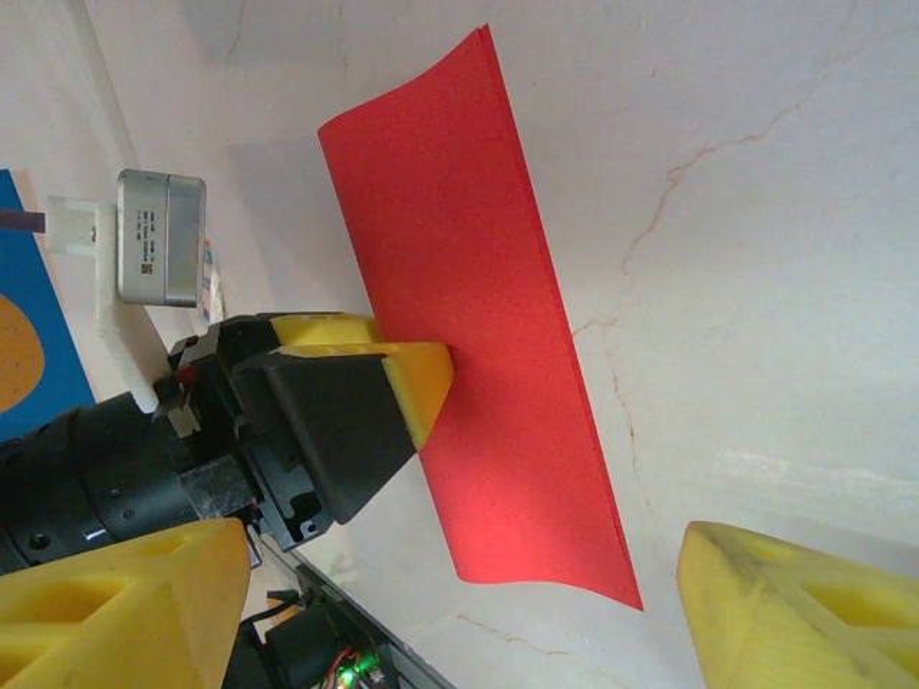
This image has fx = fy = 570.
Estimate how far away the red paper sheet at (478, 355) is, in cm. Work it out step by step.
Actual size ≈ 20.4 cm
Edge pixels: (405, 85), (540, 581)
Size in the image = √((540 − 405)² + (581 − 85)²) = 514 px
Distance from the camera = focal length × actual size / size in the image = 570 × 20.4 / 514 = 22.6 cm
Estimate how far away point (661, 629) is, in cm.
18.5
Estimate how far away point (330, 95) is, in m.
0.254
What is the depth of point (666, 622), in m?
0.182
